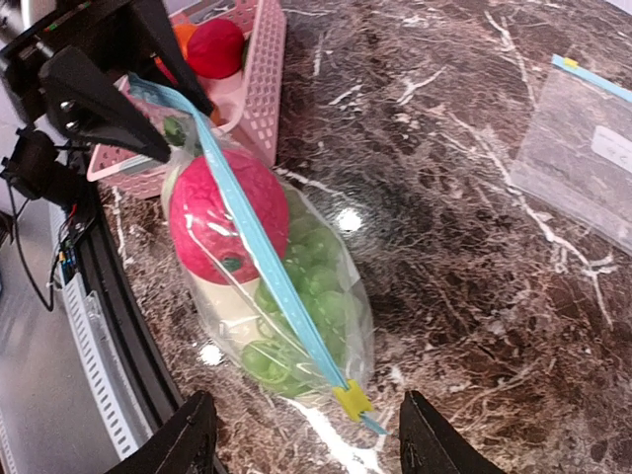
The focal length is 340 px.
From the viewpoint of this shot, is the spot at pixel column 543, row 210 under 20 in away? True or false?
true

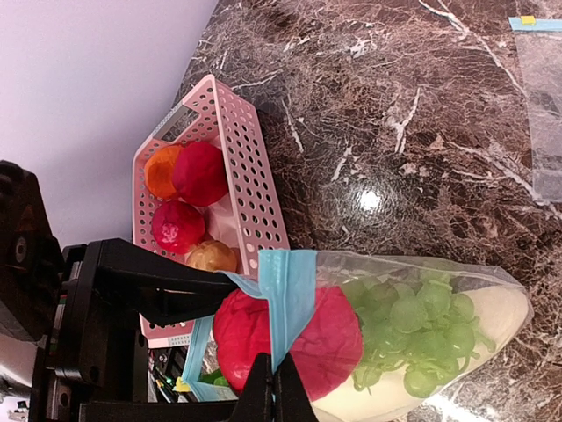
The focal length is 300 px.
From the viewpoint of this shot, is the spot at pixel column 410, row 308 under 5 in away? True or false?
false

